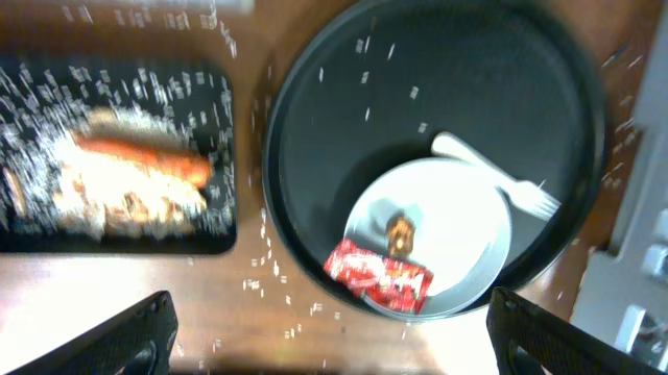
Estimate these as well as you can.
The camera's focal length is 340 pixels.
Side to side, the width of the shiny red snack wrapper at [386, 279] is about 5 cm.
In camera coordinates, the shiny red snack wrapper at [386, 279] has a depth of 38 cm.
